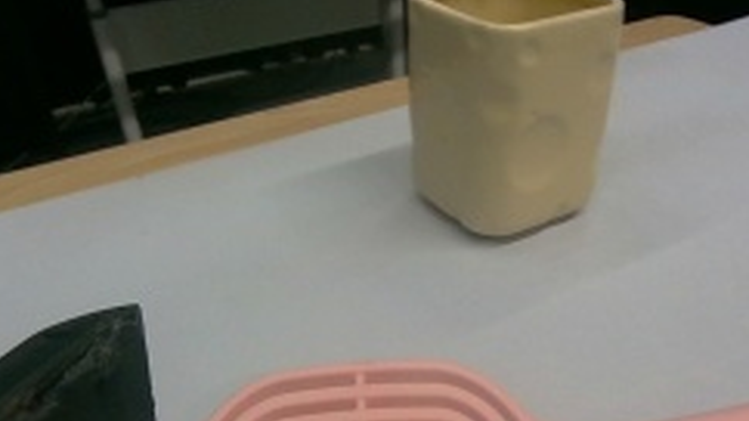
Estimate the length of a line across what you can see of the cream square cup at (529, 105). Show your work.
Physical size ≈ 9.6 cm
Endpoints: (413, 105), (608, 105)
Apparent size = 608 - 413 = 195 px
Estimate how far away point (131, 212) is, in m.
0.381
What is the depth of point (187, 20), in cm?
158.6
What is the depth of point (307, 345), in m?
0.294
